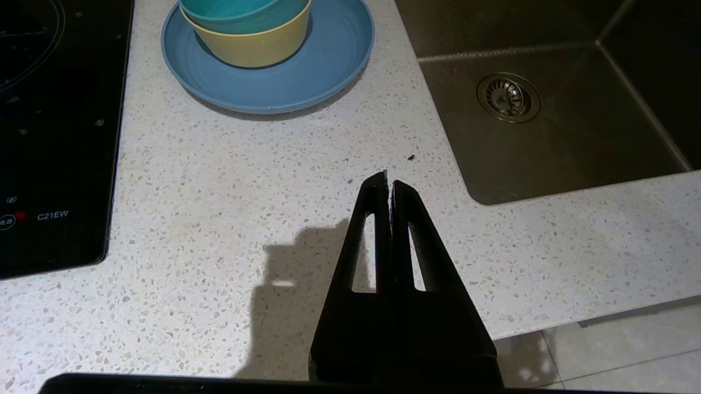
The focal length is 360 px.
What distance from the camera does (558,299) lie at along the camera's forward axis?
0.267 metres

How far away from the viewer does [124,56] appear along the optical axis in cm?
34.2

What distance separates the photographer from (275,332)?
0.814 ft

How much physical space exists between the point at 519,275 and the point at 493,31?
1.728 feet

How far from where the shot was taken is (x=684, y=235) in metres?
0.295

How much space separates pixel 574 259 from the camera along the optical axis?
0.281 meters

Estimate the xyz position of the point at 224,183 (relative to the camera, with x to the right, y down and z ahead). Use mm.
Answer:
(-105, -15, 294)

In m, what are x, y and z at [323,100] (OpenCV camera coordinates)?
(-0.026, -0.096, 0.338)

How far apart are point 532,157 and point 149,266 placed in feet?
1.843

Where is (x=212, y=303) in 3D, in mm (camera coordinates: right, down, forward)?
(-100, 73, 255)

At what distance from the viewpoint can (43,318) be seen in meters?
0.246

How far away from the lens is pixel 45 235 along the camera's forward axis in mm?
265

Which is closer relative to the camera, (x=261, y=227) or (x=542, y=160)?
(x=261, y=227)

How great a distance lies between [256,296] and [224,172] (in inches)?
4.26

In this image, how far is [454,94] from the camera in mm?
633

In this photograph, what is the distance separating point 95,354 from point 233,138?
0.621 feet

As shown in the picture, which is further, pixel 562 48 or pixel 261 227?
pixel 562 48

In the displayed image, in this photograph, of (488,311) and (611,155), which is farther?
(611,155)

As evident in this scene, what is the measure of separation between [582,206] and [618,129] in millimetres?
430

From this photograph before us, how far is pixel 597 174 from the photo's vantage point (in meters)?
0.569

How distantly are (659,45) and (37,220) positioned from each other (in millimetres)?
882
